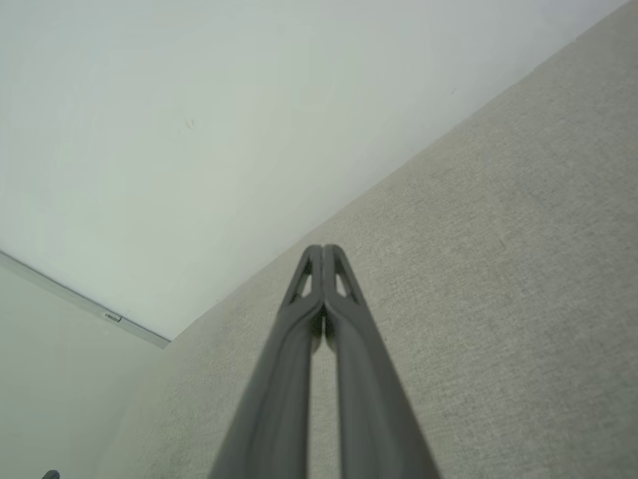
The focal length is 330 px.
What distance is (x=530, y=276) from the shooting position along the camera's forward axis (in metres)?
0.204

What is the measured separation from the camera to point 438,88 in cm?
53.3

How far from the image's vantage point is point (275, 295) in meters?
0.454

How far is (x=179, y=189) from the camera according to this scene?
69.5 centimetres

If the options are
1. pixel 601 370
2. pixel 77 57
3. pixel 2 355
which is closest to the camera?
pixel 601 370

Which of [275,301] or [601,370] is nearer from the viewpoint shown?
[601,370]

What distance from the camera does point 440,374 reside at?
0.679 feet

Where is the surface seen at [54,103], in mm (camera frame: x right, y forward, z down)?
(-508, 608, -261)

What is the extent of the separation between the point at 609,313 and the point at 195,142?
64.7 cm

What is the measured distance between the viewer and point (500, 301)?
20.8 centimetres

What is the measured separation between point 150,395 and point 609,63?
78.2cm

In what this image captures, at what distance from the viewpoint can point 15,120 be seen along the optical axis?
63.8 cm

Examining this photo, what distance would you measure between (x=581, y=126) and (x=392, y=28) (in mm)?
348

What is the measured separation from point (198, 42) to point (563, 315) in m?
0.603

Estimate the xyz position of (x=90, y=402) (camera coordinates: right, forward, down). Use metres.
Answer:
(-0.621, 0.871, 0.444)

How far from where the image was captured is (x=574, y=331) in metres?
0.170

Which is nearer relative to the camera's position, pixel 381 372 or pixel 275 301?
pixel 381 372

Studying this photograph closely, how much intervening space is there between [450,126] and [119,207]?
28.23 inches

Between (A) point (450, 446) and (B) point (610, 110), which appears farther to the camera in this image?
(B) point (610, 110)

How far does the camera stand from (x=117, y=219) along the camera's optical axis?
2.496 ft

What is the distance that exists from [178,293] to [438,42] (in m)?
0.835

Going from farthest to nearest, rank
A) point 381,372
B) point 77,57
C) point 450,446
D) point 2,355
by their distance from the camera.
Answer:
1. point 2,355
2. point 77,57
3. point 450,446
4. point 381,372

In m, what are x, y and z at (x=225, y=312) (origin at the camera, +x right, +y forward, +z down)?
(-0.164, 0.577, 0.128)
